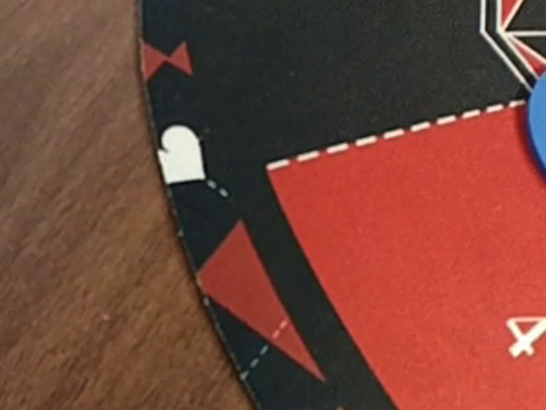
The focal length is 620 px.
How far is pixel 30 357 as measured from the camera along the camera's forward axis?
129mm

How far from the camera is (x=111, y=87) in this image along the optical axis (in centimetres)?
15.6

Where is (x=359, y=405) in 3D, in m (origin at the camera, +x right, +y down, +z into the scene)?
(0.019, 0.043, 0.128)

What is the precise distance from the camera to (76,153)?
148 millimetres

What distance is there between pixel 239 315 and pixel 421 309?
0.136ft

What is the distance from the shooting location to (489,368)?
5.24 inches

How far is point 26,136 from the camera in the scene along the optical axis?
14.9cm

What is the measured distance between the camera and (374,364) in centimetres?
13.2

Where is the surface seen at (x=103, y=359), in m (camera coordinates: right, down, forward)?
(-0.037, 0.034, 0.131)

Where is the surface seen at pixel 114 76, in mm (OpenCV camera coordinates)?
(-41, -34, 157)

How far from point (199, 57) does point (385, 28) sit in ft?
0.168

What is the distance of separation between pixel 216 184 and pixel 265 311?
0.032m

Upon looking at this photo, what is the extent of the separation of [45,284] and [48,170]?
0.029 m

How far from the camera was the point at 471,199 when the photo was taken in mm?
148

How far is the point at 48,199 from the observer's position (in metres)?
0.144

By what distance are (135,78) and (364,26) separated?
0.063m

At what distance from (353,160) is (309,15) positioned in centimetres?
4.5

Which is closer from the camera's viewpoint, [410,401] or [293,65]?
[410,401]

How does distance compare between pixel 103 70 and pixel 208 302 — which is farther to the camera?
pixel 103 70

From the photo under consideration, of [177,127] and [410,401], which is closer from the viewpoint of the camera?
[410,401]

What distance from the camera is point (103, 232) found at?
141 millimetres
